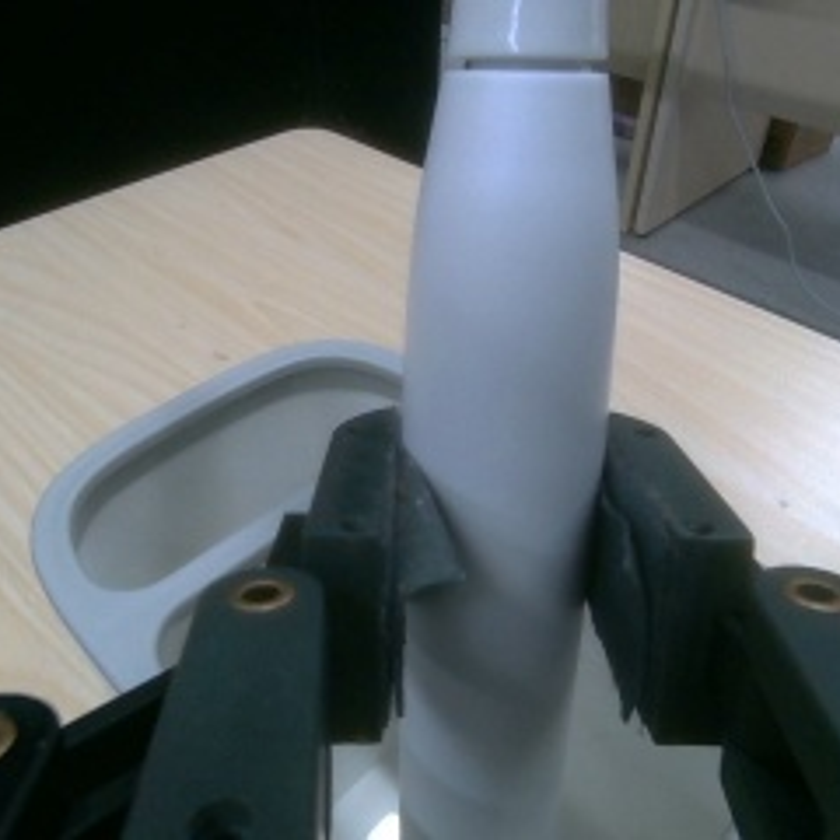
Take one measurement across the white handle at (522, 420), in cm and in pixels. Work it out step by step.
Physical size ≈ 2.4 cm
Opposite edges: (403, 413), (606, 426)
Size in the image = sqrt((606 - 403)^2 + (426 - 413)^2) = 203 px
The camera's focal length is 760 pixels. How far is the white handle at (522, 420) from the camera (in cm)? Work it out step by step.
Distance from the camera = focal length * physical size / size in the image = 760 * 2.4 / 203 = 9.0 cm
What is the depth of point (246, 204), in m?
0.447
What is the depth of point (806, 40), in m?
1.413
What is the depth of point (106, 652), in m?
0.103
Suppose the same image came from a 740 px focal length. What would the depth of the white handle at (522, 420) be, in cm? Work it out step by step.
Distance from the camera = focal length * physical size / size in the image = 740 * 2.4 / 203 = 8.7 cm
